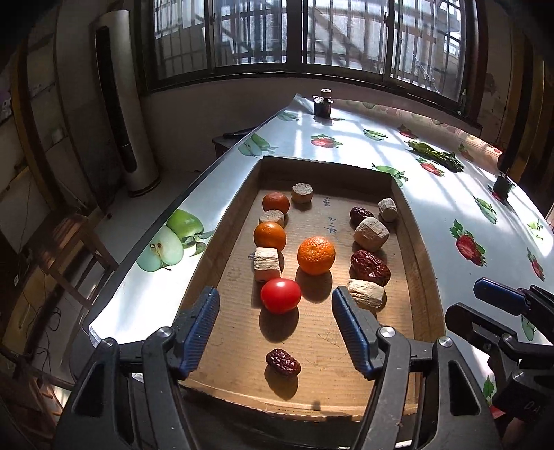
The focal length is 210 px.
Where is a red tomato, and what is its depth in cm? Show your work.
Pixel: (279, 294)
Edge pixels: (263, 303), (298, 286)
Size in pixels = sqrt((298 - 263)**2 + (303 - 286)**2) = 39 px
Real size ~ 3.1 cm
Distance = focal length * real size / size in pixels = 210 * 3.1 / 39 = 16.7 cm
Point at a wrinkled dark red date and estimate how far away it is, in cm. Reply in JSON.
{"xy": [277, 358], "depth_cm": 13.2}
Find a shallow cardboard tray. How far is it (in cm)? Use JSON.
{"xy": [233, 372], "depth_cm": 13.7}
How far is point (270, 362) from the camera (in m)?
0.133
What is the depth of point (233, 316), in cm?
17.1
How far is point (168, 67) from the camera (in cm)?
129.4
